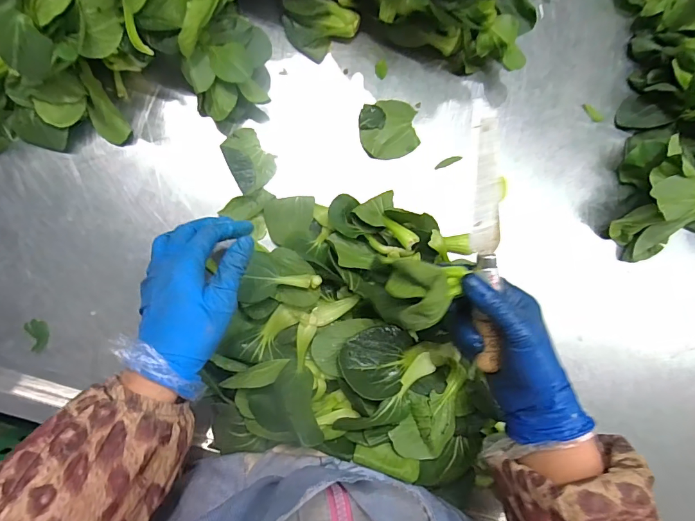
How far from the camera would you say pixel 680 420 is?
450 mm

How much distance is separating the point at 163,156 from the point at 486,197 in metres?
0.306

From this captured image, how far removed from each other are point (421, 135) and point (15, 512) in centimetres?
43.1

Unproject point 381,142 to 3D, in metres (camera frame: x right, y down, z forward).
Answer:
(0.035, -0.122, 0.412)

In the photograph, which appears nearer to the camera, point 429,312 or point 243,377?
point 429,312

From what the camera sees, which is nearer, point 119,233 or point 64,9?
point 64,9

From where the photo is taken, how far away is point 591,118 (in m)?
0.440

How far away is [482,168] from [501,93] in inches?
7.53

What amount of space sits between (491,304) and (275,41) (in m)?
0.336

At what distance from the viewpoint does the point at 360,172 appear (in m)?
0.440

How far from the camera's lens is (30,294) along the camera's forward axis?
1.233 feet

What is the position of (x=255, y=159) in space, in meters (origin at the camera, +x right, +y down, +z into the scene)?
(-0.092, -0.101, 0.400)

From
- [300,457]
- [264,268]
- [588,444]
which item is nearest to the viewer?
[588,444]

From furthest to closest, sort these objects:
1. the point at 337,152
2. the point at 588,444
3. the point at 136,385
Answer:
the point at 337,152 > the point at 588,444 > the point at 136,385

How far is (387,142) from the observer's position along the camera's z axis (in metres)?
0.413

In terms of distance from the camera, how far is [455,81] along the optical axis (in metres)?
0.431

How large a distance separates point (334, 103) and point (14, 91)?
290 mm

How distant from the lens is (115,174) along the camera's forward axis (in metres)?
0.386

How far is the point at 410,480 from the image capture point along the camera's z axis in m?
0.340

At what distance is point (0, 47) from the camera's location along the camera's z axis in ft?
1.001

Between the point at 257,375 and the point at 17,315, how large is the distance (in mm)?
240

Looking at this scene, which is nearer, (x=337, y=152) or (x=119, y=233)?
(x=119, y=233)

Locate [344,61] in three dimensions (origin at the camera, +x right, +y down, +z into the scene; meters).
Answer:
(-0.003, -0.208, 0.416)
